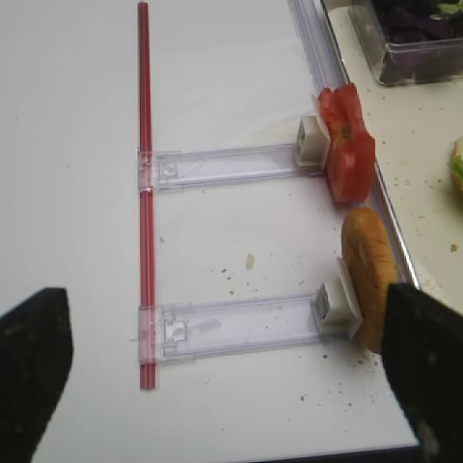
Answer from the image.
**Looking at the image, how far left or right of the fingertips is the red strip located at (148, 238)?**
It comes to 5.8 cm to the left.

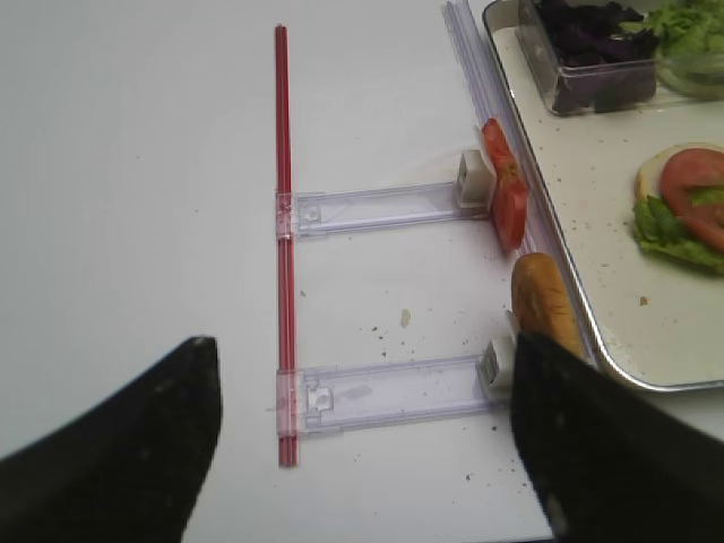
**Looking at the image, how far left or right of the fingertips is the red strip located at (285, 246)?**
It comes to 5.4 cm to the left.

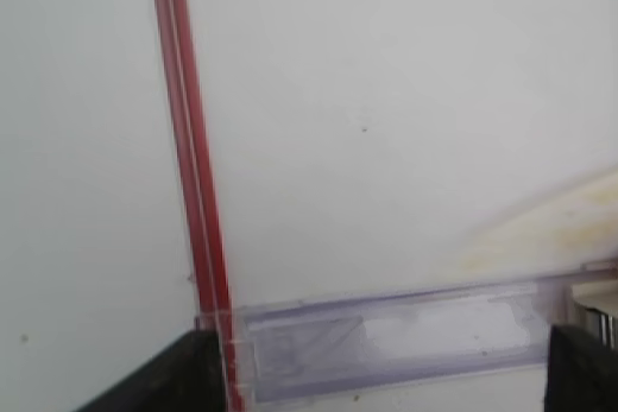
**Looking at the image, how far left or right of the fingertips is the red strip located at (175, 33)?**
It comes to 7.0 cm to the left.

